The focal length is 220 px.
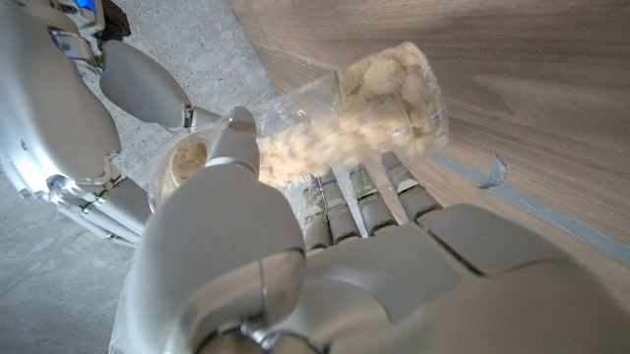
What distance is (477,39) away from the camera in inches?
5.87

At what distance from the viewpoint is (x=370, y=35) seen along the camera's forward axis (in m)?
0.237

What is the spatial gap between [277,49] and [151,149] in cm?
58.4

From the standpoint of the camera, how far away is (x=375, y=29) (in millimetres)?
223

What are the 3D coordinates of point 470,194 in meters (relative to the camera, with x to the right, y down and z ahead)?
(0.183, 0.012, 0.250)

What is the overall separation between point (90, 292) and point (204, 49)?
105.4 cm

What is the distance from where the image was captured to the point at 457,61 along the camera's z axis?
171 millimetres

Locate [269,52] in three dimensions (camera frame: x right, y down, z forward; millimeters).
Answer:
(-117, -343, 627)

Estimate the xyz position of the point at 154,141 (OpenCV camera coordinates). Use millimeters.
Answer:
(-558, -137, 783)

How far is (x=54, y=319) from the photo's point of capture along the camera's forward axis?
93.1cm

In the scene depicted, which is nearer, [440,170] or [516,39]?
[516,39]

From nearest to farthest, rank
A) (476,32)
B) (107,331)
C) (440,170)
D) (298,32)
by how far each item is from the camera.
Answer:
(476,32), (440,170), (298,32), (107,331)

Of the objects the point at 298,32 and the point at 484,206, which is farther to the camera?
the point at 298,32

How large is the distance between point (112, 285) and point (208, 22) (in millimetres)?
1085

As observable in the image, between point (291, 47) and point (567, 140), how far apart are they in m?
0.441

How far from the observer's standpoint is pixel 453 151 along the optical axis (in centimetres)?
23.3

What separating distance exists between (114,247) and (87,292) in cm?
24.5

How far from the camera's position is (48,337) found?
95.9 centimetres

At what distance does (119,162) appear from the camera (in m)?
0.770

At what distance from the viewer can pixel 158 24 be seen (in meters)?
0.650

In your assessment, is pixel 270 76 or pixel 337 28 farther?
pixel 270 76

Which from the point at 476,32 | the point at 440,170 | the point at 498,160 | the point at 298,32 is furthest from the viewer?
the point at 298,32
